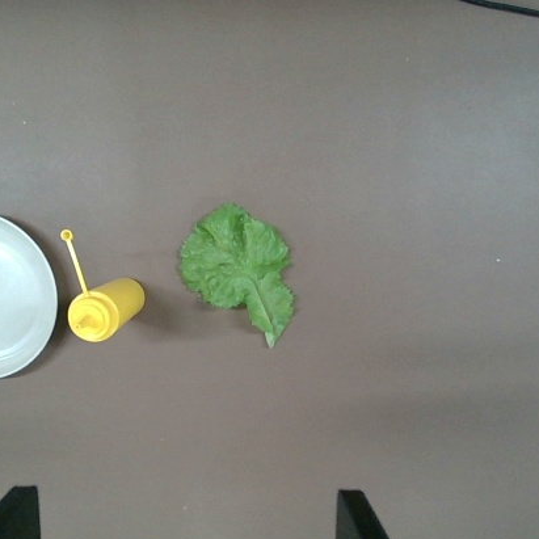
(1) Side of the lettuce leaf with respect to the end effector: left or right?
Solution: right
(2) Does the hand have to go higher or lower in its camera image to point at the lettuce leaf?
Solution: up
